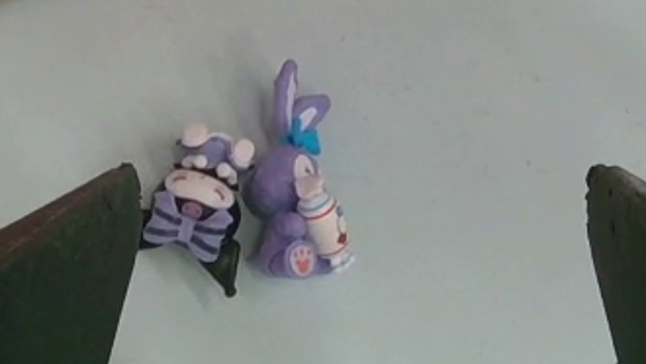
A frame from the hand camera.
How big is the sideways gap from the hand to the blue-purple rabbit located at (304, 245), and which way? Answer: The left/right displacement of the blue-purple rabbit located at (304, 245) relative to the tool tip is 2.3 cm left.
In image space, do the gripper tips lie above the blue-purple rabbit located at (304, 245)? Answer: Yes.
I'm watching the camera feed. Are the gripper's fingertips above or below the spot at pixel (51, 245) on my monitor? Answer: In the 2D image, the gripper's fingertips are above the spot at pixel (51, 245).
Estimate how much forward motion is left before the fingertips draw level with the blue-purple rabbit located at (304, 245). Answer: Ignoring sideways offset, the blue-purple rabbit located at (304, 245) is ahead of the fingertips along the gripper's axis by 6.4 cm.
